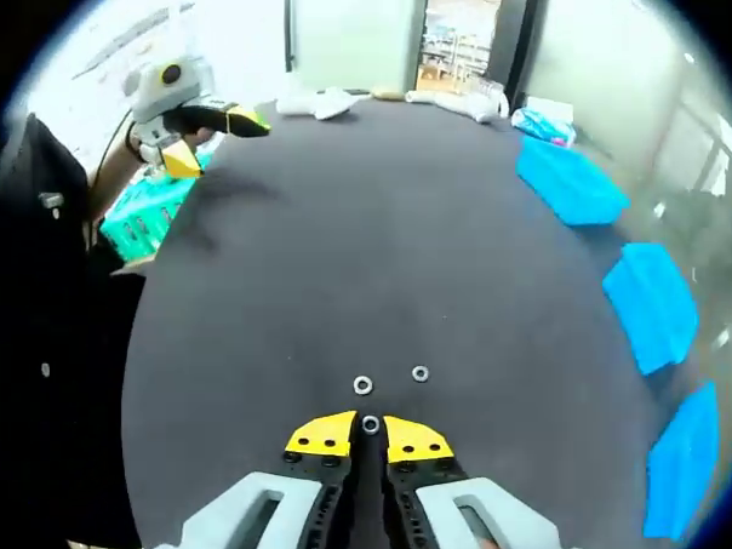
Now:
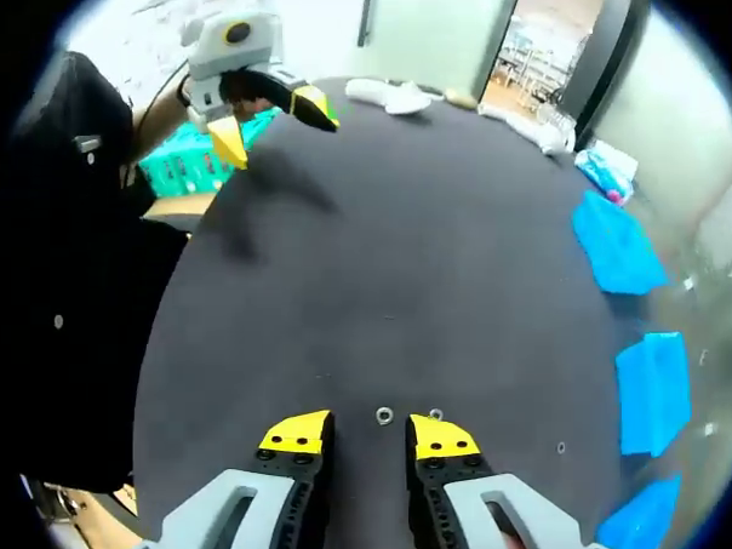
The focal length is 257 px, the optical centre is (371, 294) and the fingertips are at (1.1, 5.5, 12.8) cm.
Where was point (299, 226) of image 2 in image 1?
[254, 223]
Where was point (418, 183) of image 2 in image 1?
[358, 168]
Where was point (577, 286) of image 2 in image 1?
[540, 225]
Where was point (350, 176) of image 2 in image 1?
[293, 174]
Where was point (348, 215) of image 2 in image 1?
[298, 207]
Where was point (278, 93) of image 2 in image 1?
[214, 119]
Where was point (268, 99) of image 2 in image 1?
[207, 128]
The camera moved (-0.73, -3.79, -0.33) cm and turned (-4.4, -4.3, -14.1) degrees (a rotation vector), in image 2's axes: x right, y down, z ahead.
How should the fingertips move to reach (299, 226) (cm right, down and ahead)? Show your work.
Match in image 1: (254, 223)
Lens distortion: too large to triangulate
Depth ≈ 19.2 cm
Right of the camera ≈ -5.7 cm
Down from the camera ≈ -5.4 cm
From the fingertips = (right, down, depth) - fingertips = (-5.7, -5.4, 19.2) - (1.1, 5.5, 12.8) = (-6.8, -10.9, 6.4) cm
Between the fingers? no
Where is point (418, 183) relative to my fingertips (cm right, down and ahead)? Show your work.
Match in image 1: (358, 168)
Lens distortion: too large to triangulate
Depth ≈ 23.4 cm
Right of the camera ≈ 4.6 cm
Down from the camera ≈ -11.0 cm
From the fingertips = (right, down, depth) - fingertips = (4.6, -11.0, 23.4) - (1.1, 5.5, 12.8) = (3.5, -16.5, 10.6) cm
Between the fingers? no
